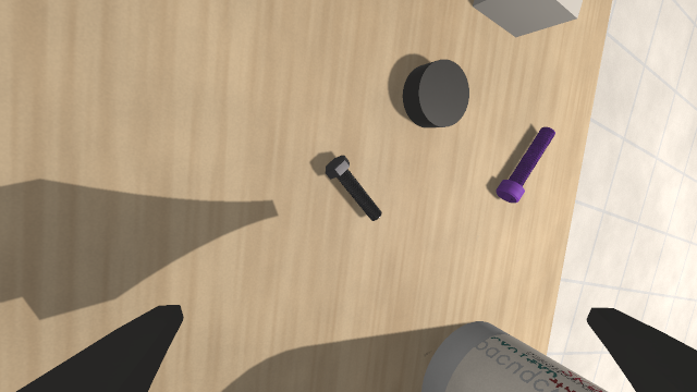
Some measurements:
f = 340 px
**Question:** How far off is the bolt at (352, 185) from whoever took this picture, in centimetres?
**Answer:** 13.5 centimetres

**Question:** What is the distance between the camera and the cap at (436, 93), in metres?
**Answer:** 0.142 metres

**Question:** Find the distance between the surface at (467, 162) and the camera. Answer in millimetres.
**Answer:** 171 millimetres

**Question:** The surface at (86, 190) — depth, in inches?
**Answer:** 4.0 inches

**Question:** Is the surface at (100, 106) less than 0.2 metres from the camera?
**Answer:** yes

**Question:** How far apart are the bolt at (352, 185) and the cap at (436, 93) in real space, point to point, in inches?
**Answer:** 2.1 inches

